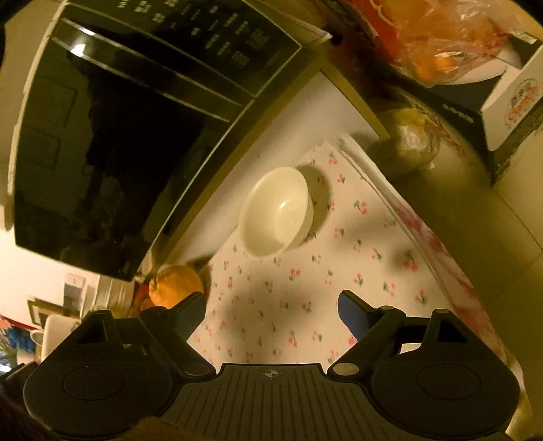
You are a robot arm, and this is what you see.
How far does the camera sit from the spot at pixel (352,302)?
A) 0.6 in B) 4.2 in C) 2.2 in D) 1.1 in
B) 4.2 in
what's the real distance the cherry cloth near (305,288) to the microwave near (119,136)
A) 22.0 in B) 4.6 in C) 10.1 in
C) 10.1 in
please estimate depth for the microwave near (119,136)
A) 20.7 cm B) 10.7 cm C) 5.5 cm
A) 20.7 cm
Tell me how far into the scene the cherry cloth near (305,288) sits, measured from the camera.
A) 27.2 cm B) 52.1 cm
A) 27.2 cm
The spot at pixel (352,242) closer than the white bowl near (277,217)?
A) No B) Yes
B) Yes
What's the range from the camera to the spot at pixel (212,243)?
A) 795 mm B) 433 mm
B) 433 mm
